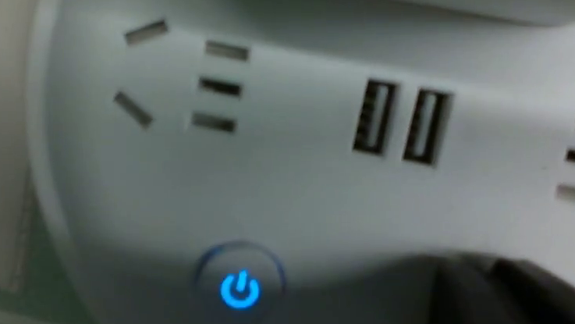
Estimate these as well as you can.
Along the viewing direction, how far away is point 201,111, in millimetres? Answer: 122 millimetres.
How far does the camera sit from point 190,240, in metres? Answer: 0.127 metres.
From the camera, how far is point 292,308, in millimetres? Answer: 130 millimetres.
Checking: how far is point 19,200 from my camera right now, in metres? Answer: 0.152 metres.
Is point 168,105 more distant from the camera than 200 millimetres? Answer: No.
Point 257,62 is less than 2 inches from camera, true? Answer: No.
